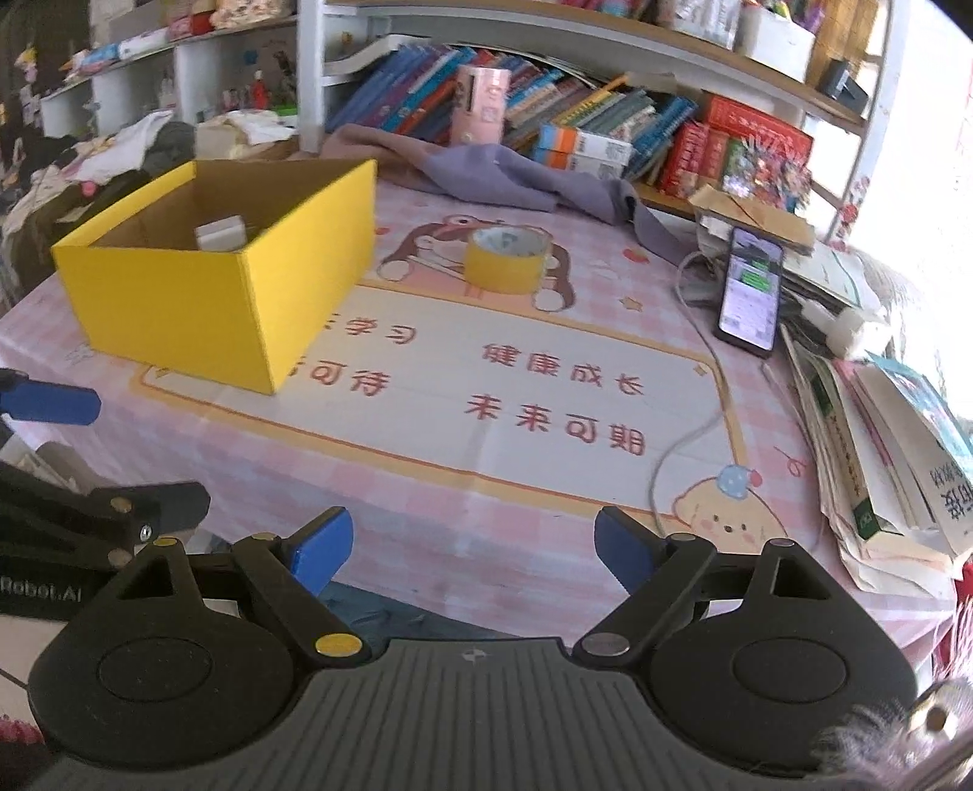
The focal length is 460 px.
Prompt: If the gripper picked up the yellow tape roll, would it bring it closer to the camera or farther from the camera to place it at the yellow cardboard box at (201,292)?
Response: closer

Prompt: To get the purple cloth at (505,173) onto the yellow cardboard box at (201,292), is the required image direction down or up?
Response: down

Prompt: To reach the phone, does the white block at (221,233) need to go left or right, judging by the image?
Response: right

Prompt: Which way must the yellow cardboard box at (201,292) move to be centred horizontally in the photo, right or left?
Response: right

